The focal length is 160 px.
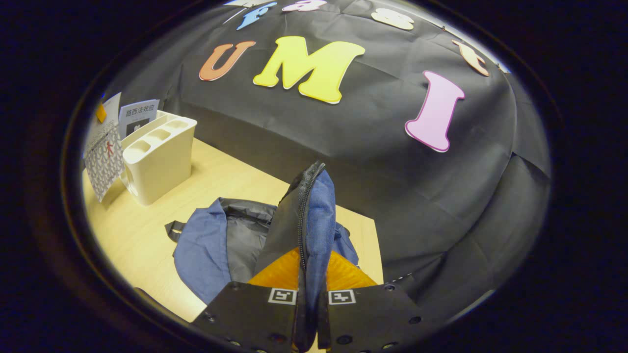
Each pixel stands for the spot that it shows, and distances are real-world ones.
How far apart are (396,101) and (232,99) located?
0.605 m

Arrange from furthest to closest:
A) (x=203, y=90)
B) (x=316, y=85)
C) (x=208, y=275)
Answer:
(x=203, y=90), (x=316, y=85), (x=208, y=275)

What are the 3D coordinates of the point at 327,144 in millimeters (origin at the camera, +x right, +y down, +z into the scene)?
(53, -170, 493)

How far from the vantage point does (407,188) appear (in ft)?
1.540

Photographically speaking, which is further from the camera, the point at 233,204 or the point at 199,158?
the point at 199,158

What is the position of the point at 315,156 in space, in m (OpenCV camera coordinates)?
(0.014, -0.131, 0.524)

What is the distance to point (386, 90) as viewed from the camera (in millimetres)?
365

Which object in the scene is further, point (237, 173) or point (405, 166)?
point (237, 173)

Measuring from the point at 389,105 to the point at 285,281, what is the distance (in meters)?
0.528

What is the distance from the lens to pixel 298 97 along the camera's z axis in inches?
17.99

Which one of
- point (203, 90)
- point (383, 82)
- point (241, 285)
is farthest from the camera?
point (203, 90)

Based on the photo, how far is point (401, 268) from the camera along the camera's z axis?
0.568m

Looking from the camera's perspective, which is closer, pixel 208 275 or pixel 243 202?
pixel 208 275

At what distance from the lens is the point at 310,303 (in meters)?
0.074

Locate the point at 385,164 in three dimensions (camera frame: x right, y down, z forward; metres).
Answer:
(0.235, -0.094, 0.464)

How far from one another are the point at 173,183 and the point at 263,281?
454mm

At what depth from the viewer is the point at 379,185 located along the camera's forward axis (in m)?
0.505

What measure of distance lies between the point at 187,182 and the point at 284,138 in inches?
14.52

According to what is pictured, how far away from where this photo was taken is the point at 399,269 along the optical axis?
1.884 ft

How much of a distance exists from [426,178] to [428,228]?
221 mm

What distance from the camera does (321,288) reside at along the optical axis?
8.6cm

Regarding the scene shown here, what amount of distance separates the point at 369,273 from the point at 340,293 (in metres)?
0.378

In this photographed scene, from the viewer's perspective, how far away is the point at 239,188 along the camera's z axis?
493 millimetres
